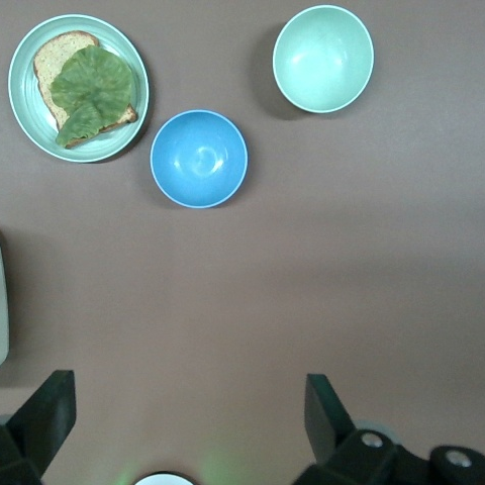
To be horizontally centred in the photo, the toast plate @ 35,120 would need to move right.
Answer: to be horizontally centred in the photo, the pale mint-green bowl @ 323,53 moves left.
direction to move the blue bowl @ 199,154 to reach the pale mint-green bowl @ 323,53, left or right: right
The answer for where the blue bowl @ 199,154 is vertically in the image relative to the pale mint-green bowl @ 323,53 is down.
